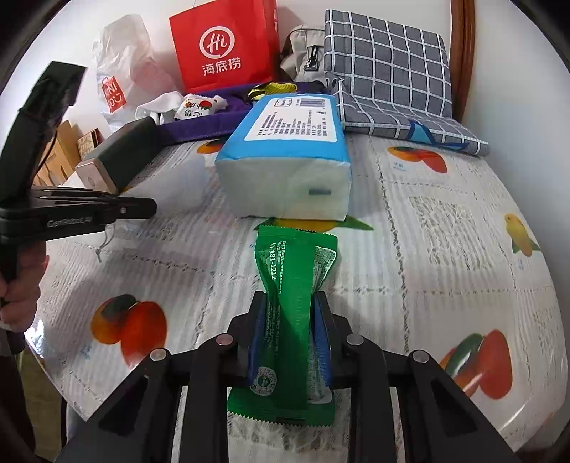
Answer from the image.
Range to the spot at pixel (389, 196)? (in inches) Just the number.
7.1

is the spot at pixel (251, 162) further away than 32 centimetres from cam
no

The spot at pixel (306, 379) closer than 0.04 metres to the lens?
no

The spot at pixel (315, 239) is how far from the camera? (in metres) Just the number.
0.141

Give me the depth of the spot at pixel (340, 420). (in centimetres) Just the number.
8.3

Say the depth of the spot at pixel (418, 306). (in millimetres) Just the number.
116

